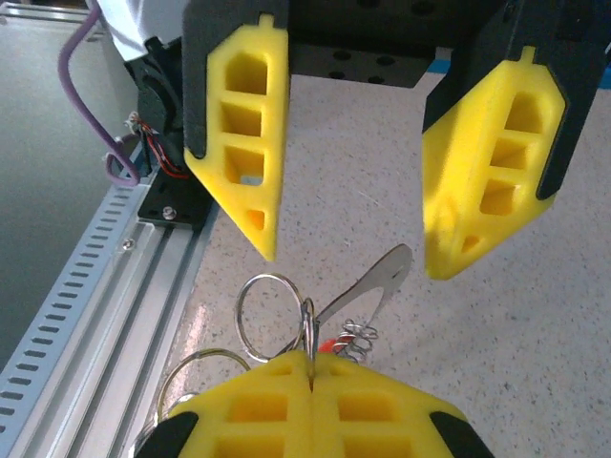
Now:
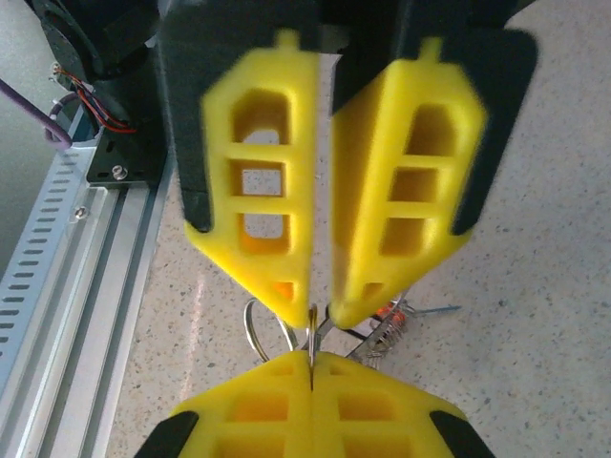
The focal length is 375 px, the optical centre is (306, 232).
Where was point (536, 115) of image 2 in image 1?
[547, 215]
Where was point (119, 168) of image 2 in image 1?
[170, 209]
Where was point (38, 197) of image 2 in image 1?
[90, 224]
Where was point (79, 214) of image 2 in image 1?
[127, 245]
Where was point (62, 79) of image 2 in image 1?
[136, 127]
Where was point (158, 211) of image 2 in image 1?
[200, 253]
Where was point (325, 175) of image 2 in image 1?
[355, 242]
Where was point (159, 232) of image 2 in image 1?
[198, 273]
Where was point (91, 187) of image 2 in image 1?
[140, 222]
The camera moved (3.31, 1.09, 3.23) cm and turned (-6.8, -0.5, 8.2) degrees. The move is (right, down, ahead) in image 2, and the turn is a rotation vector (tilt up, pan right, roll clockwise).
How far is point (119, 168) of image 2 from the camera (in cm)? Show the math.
Same point in image 1: (170, 209)
Lens distortion: small
With the camera's turn undone = (170, 209) rotated by (6.8, 0.5, -8.2) degrees = (167, 184)
Shift in x = 167 − 119 = 48 px
Pixels from centre = 167 − 306 = -139 px
Depth = (focal length × move right − pixels from centre × move ahead) ÷ shift = (375 × 3.31 − (-139) × 3.23) ÷ 48 = (1241.25 − (-448.97)) ÷ 48 = 1690.22 ÷ 48 = 35.2 cm
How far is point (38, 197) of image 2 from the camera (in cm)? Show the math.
Same point in image 1: (90, 224)
Lens distortion: small
With the camera's turn undone = (90, 224) rotated by (6.8, 0.5, -8.2) degrees = (91, 210)
Shift in x = 91 − 38 = 53 px
Pixels from centre = 91 − 306 = -215 px
Depth = (focal length × move right − pixels from centre × move ahead) ÷ shift = (375 × 3.31 − (-215) × 3.23) ÷ 53 = (1241.25 − (-694.45)) ÷ 53 = 1935.7 ÷ 53 = 36.5 cm
